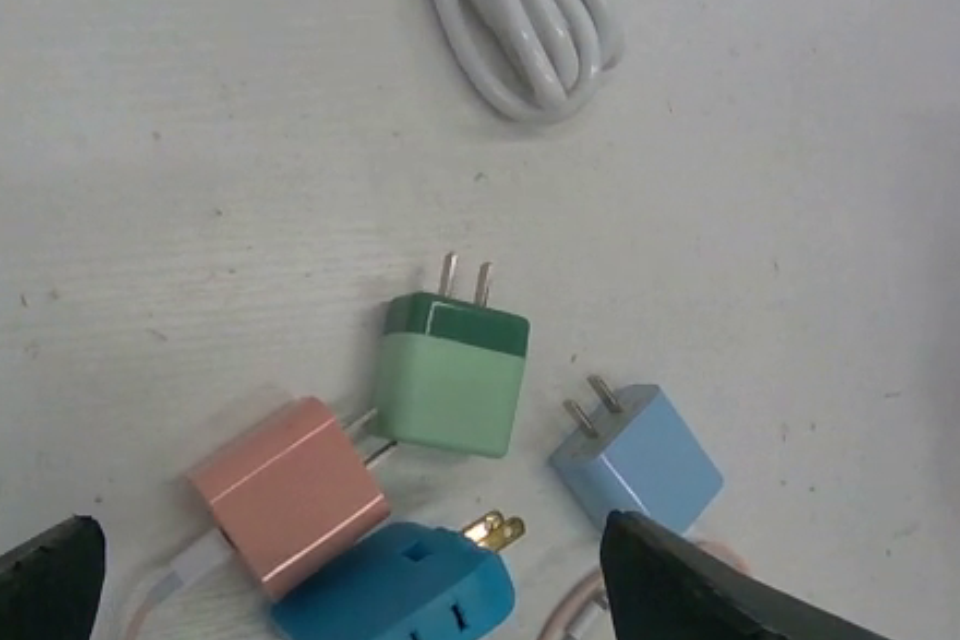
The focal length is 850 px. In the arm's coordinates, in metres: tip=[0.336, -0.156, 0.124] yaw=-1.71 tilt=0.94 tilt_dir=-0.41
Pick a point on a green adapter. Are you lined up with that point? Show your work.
Green adapter: at (448, 381)
Where the gripper would land, going straight down: (257, 492)
Error right in the picture ≈ 0.056 m
Error up in the picture ≈ 0.031 m
Picture right, in the arm's axes = (cos(yaw), sin(yaw)) = (cos(-1.71), sin(-1.71)) = (-0.139, -0.990)
Picture up, in the arm's axes = (-sin(yaw), cos(yaw)) = (0.990, -0.139)
Move = error right × picture right + error up × picture up = 0.056 × (-0.139, -0.990) + 0.031 × (0.990, -0.139) = (0.023, -0.060) m
Target = tip + move = (0.336, -0.156) + (0.023, -0.060) = (0.359, -0.216) m
Distance to move = √(0.023² + (-0.060)²) = 0.064 m
Lined up (within 0.02 m)? 0.064 ≥ 0.02, so no
